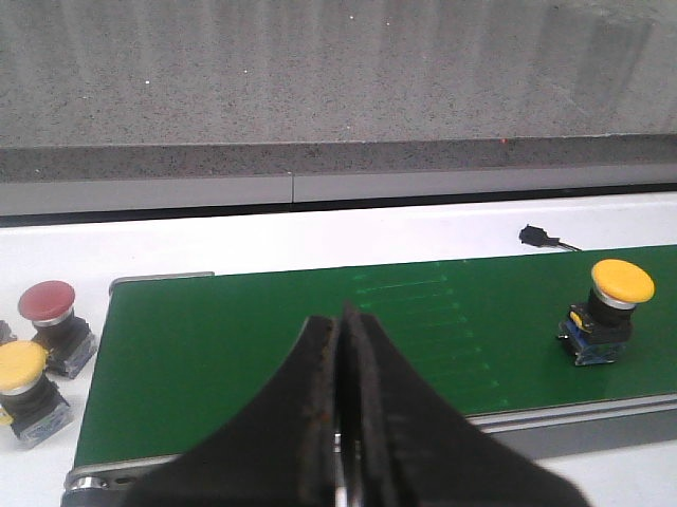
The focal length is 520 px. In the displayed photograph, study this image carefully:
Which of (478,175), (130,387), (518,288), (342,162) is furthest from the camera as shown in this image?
(478,175)

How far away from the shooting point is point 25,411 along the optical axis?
0.355 meters

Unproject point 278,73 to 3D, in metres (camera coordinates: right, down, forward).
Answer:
(-0.079, -0.205, 0.680)

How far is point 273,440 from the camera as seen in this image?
0.219 ft

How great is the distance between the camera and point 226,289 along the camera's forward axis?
41.2 cm

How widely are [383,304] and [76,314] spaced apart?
0.277 metres

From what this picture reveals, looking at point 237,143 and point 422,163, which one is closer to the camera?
point 237,143

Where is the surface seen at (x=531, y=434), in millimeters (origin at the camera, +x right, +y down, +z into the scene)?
(133, 142, 362)

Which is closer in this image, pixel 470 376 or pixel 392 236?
pixel 470 376

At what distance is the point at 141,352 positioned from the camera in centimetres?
36.1

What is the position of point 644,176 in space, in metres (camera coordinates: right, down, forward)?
(0.395, -0.069, 0.677)

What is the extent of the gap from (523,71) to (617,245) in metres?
0.288

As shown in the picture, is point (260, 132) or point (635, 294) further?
point (260, 132)

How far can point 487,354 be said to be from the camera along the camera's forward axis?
38.0 centimetres

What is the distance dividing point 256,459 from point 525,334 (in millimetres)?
371

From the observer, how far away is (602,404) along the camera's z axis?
1.168 ft

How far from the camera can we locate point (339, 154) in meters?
0.565

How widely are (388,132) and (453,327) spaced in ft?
0.852

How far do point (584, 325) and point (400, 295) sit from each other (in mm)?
135

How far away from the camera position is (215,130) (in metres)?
0.553

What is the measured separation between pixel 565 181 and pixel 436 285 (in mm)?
323

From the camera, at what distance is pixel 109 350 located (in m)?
0.360

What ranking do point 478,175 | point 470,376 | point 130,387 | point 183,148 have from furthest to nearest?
point 478,175 > point 183,148 > point 470,376 > point 130,387
